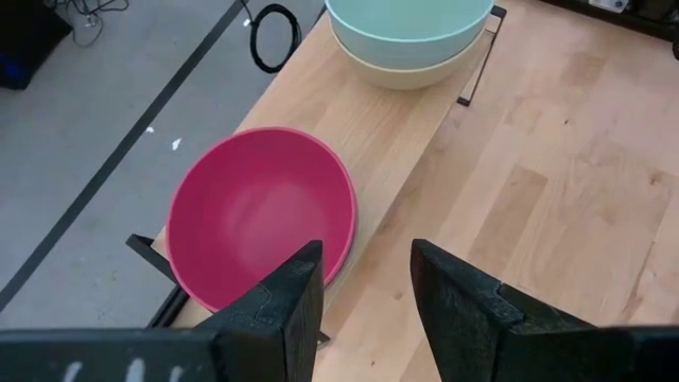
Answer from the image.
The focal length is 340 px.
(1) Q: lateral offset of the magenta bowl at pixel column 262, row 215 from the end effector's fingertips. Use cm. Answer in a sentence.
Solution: Measured sideways from the fingers, the position of the magenta bowl at pixel column 262, row 215 is 8.2 centimetres to the left.
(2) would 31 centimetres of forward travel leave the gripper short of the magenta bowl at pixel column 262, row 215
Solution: No.
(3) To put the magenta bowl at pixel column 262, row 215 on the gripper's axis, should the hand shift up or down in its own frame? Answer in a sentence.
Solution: In the gripper's own frame, pointing straight at the magenta bowl at pixel column 262, row 215 requires the gripper to move down.
